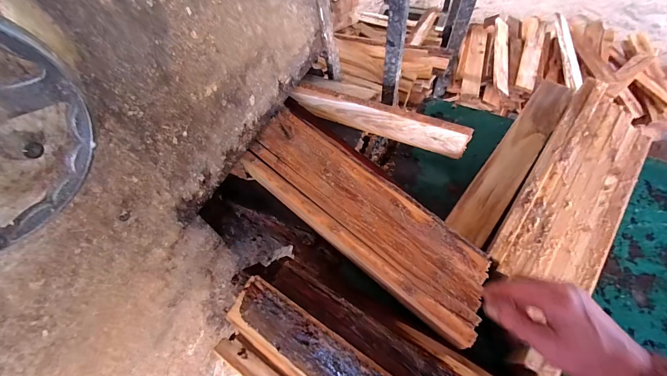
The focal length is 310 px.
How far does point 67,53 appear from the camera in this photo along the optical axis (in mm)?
262

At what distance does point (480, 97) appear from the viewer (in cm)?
138.3

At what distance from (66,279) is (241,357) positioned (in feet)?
0.78

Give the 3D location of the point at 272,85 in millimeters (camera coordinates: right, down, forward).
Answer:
(-108, -181, 552)

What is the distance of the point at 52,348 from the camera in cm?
35.2

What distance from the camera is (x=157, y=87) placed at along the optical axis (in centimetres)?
35.1

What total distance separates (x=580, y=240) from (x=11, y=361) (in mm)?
727

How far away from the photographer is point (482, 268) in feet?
1.45

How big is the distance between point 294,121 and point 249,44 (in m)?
0.17

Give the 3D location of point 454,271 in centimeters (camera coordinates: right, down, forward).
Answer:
(17.2, 11.8, 44.2)

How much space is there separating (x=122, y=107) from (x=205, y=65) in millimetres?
120

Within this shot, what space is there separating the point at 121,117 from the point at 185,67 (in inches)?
3.82

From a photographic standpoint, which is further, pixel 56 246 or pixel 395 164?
pixel 395 164

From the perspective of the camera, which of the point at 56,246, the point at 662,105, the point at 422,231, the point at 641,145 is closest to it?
the point at 56,246

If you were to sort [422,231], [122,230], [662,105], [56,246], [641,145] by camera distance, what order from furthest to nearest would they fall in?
[662,105] → [641,145] → [422,231] → [122,230] → [56,246]

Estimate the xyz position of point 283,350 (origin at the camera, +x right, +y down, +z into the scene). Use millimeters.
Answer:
(-67, 217, 416)

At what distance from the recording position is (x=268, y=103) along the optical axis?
22.10 inches

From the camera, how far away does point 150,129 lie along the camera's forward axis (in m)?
0.36

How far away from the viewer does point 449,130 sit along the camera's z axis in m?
0.57

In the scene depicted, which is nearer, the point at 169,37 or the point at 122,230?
the point at 169,37

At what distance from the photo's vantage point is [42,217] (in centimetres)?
24.3

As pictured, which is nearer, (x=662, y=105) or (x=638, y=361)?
(x=638, y=361)

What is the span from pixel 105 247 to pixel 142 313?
5.76 inches
